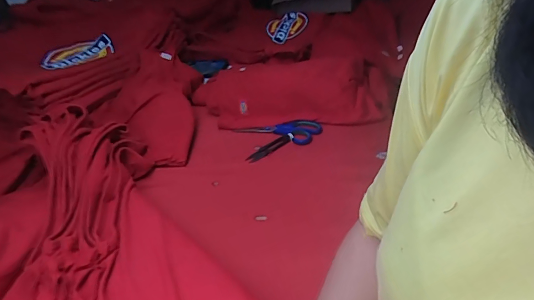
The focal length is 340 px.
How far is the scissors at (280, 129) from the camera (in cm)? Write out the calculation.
Edge pixels: (234, 130), (322, 130)
Real size parallel to the image plane ≈ 18.5 cm
Size in pixels = 322 − 234 = 88 px
Depth = focal length × real size / size in pixels = 340 × 18.5 / 88 = 71.5 cm
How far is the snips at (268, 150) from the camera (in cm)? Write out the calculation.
Edge pixels: (246, 160), (290, 137)
Real size parallel to the image plane ≈ 9.8 cm
Size in pixels = √((290 − 246)² + (160 − 137)²) = 50 px
Depth = focal length × real size / size in pixels = 340 × 9.8 / 50 = 66.6 cm
